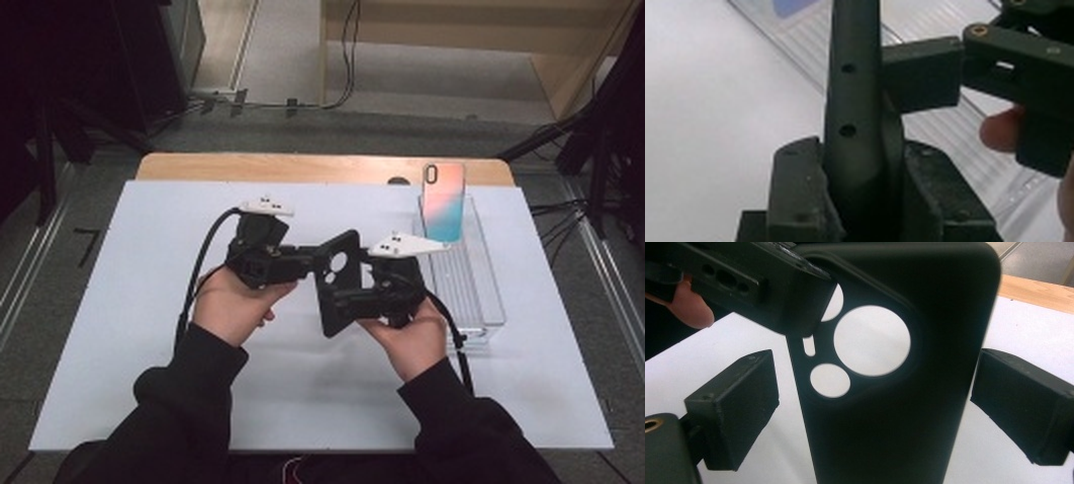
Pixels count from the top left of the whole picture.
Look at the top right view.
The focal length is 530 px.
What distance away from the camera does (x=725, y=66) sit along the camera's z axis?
0.34 m

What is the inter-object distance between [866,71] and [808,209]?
0.157 feet

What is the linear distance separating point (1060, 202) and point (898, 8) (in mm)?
275

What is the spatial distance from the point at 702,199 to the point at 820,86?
0.12 meters

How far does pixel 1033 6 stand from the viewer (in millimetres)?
190

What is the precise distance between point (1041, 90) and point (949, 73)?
0.093 feet

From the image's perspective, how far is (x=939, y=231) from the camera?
0.07 meters

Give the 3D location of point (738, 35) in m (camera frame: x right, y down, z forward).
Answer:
(-0.083, -0.058, 0.357)

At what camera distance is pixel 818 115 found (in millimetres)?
342

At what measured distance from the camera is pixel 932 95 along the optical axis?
18.1cm

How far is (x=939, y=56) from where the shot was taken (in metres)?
0.17

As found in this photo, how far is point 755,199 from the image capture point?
0.939 ft

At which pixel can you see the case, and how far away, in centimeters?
(854,69), 11.9 centimeters

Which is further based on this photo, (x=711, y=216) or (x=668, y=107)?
(x=668, y=107)

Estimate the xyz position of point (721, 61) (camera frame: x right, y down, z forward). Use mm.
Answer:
(-89, -38, 337)

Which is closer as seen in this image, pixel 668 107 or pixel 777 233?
pixel 777 233

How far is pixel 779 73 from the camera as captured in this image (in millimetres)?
350

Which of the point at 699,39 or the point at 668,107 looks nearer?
the point at 668,107
